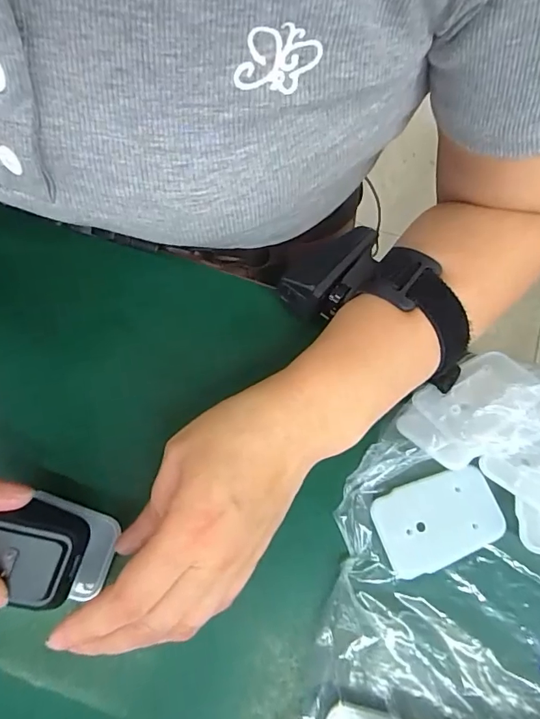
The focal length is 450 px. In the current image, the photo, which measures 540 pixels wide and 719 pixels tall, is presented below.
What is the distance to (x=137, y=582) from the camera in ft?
0.596

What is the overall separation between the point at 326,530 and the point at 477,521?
3.23 inches

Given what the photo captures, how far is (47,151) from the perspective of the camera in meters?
0.175

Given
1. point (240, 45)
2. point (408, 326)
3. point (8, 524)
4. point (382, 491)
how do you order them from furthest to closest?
point (382, 491), point (408, 326), point (8, 524), point (240, 45)

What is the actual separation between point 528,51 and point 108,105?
0.497ft

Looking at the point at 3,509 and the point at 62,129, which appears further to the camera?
the point at 3,509

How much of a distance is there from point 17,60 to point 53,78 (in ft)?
0.036

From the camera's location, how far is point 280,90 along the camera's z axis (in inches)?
6.22

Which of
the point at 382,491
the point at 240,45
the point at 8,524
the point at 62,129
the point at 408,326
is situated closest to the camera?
the point at 240,45

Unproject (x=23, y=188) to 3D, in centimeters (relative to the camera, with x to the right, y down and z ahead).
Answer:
(-10.4, -7.2, 19.0)

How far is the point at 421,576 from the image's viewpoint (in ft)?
0.791

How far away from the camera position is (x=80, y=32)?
0.144 m

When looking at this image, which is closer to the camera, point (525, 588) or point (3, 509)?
point (3, 509)

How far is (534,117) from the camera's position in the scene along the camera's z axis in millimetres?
186

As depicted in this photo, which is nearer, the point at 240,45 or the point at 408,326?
the point at 240,45

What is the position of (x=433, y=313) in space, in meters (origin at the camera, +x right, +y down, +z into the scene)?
(0.083, -0.024, 0.229)

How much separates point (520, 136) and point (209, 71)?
0.442ft

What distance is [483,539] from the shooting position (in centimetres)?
24.5

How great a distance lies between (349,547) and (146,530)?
10.9 centimetres

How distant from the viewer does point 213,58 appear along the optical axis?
14.7 centimetres

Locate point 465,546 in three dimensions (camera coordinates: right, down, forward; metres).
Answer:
(0.105, 0.101, 0.243)

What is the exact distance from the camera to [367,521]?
0.251 meters

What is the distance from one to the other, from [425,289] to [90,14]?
0.584 ft
